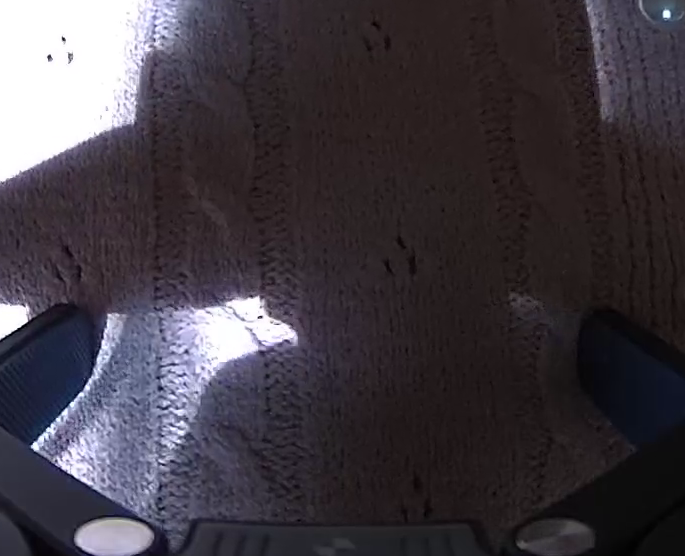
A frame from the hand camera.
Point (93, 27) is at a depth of 15.9cm.
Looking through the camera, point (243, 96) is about 15.4cm away.
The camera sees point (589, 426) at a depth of 13.7cm.
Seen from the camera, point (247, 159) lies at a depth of 15.0cm.
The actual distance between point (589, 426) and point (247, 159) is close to 8.6cm.
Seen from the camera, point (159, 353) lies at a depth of 14.0cm.
